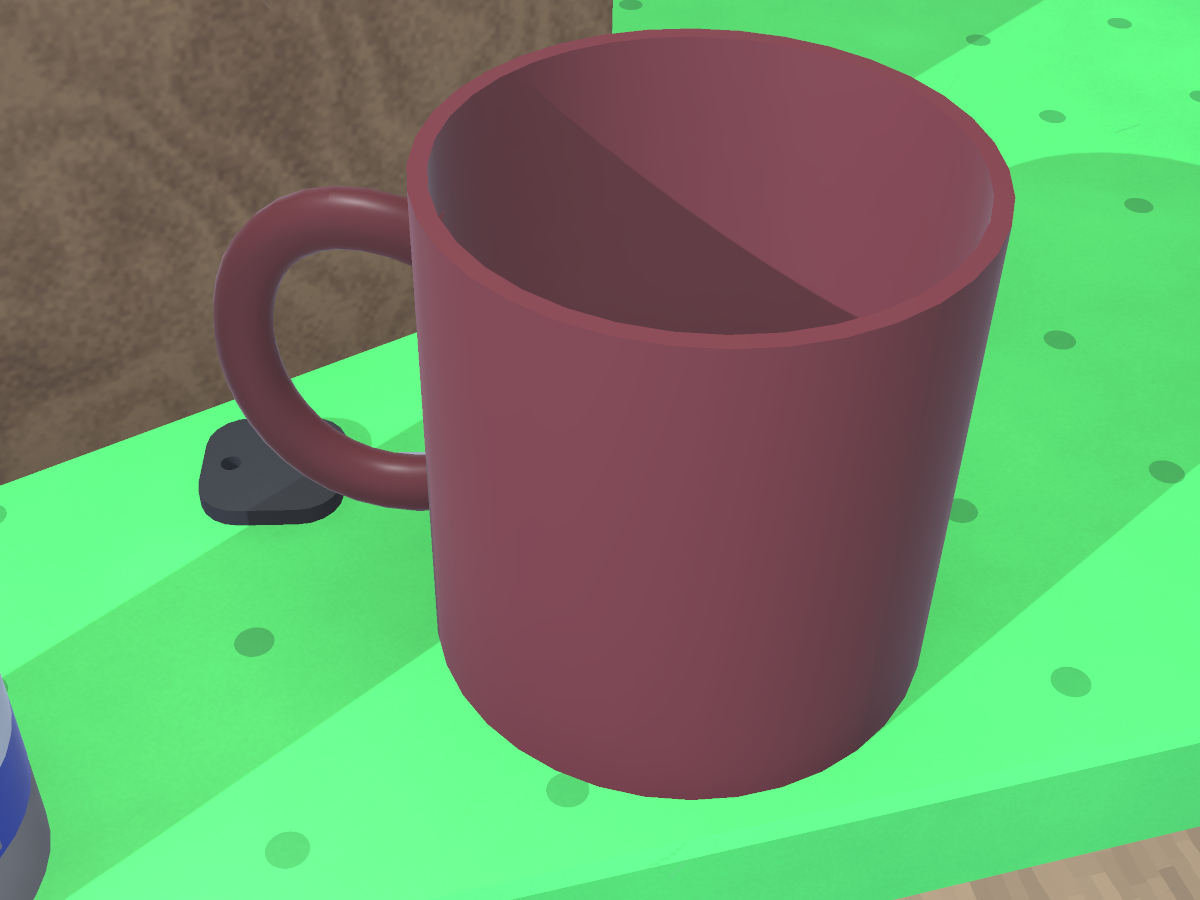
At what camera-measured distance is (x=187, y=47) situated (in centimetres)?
28.9

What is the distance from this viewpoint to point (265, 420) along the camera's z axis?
0.913ft

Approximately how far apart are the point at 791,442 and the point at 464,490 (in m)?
0.054

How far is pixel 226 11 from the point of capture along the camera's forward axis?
0.950 feet

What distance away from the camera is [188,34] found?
0.288 m

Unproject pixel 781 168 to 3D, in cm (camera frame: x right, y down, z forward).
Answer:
(3.1, -4.8, 28.1)

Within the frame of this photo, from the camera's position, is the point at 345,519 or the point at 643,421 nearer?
the point at 643,421

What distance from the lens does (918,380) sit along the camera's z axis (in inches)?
8.66

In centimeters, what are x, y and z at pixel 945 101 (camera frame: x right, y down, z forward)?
(5.4, -5.4, 25.4)

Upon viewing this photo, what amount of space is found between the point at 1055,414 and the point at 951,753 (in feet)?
0.317

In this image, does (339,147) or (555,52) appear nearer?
(555,52)

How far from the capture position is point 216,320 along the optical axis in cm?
26.8

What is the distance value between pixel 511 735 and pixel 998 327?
0.158 metres

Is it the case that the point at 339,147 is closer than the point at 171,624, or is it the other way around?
the point at 171,624

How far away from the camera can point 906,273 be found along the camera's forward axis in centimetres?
27.3

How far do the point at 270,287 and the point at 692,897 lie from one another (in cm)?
12.0

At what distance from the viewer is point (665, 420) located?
21.3 centimetres

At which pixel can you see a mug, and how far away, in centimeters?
(657, 470), 21.9 centimeters
